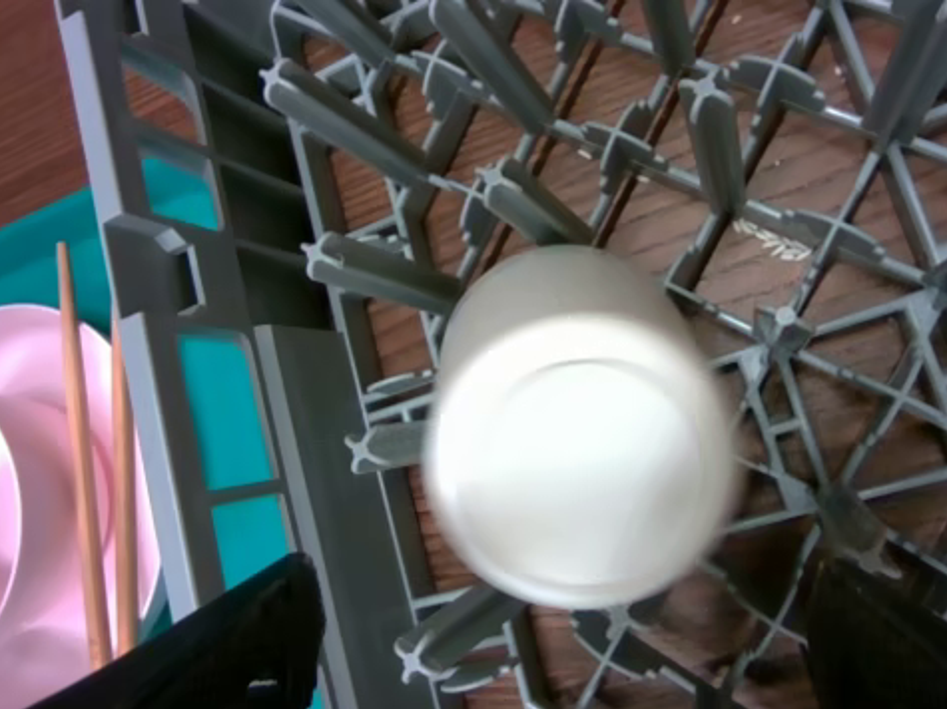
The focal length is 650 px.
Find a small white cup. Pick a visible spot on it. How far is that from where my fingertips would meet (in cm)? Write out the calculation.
Where the fingertips would meet: at (561, 593), depth ≈ 9.5 cm
Small white cup: at (583, 480), depth ≈ 11.5 cm
Ahead = object depth - fingertip depth = 11.5 - 9.5 = 2.0 cm
Right of the fingertips ≈ 0.4 cm
Down from the fingertips ≈ -1.3 cm
Total distance = √(ahead² + right² + down²) = √(2.0² + 0.4² + (-1.3)²) = 2.4 cm
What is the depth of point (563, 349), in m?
0.11
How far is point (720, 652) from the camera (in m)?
0.21
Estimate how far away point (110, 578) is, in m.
0.27
